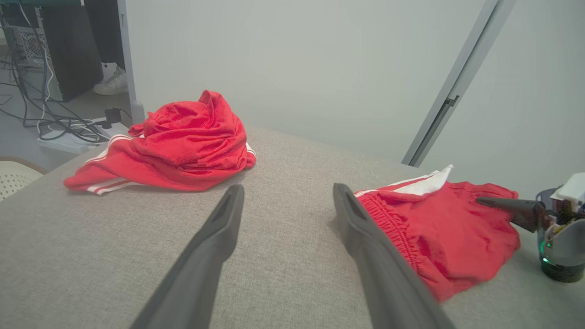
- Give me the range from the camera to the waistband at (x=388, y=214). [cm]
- 19.7 centimetres
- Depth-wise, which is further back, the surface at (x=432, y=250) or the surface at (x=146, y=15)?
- The surface at (x=146, y=15)
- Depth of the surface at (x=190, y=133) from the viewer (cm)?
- 26.1 centimetres
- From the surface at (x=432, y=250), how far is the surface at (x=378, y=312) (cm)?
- 16.2 centimetres
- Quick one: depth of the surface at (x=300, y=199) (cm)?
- 28.3 centimetres
